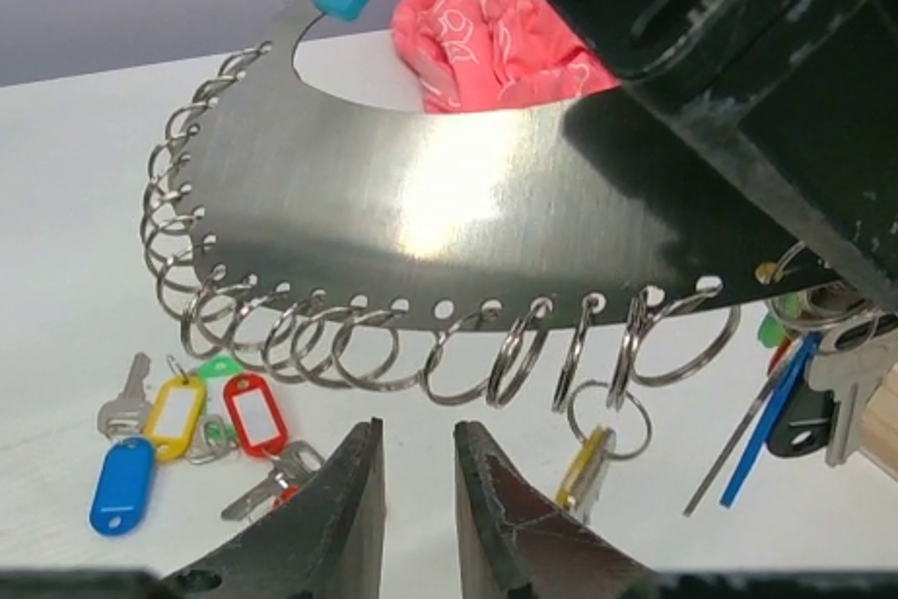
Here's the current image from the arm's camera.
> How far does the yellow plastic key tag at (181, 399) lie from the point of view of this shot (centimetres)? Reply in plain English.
From the viewpoint of this photo, the yellow plastic key tag at (181, 399) is 36.2 centimetres away.
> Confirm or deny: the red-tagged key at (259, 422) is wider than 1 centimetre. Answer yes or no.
Yes.
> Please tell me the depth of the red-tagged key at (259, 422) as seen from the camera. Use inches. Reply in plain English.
The red-tagged key at (259, 422) is at a depth of 14.0 inches.
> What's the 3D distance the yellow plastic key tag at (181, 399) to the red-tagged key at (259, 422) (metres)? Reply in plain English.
The distance of the yellow plastic key tag at (181, 399) from the red-tagged key at (259, 422) is about 0.040 metres.
